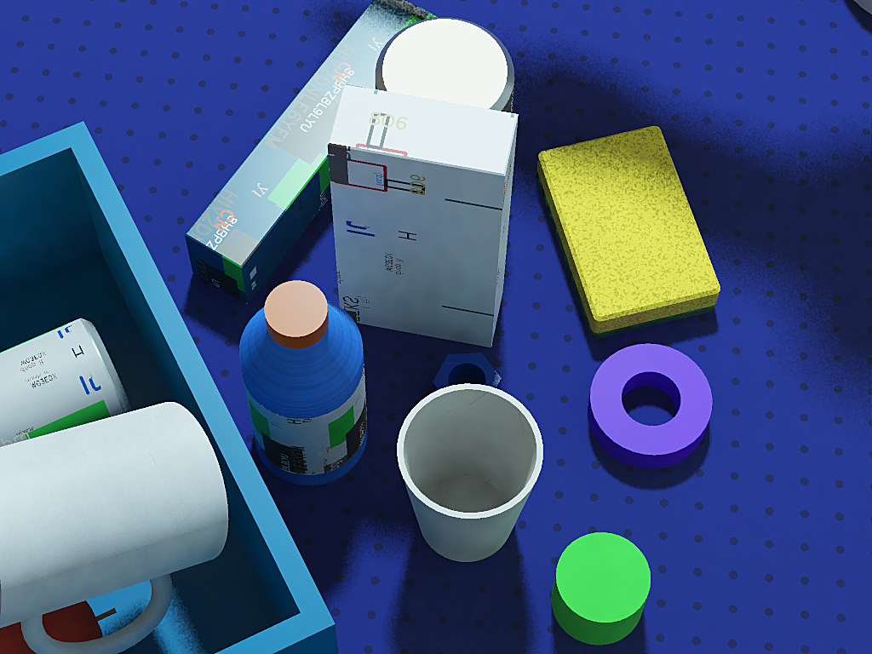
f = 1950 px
Prompt: I'd like the distance from the camera to the box near [421, 212]. Report lengths in mm.
Response: Looks like 962 mm.

Prompt: Estimate depth: the sponge near [627, 232]. Report lengths in mm.
Response: It's 1087 mm away.

Prompt: Give me the range from the camera to the bottle near [305, 385]. Report lengths in mm.
Response: Roughly 945 mm from the viewpoint.

Prompt: Estimate depth: the spot at [209, 255]. Report lengths in mm.
Response: I'd say 1064 mm.

Prompt: What is the Euclidean distance between the box near [421, 212] and the bottle near [305, 385], in mm?
Response: Estimated: 103 mm.

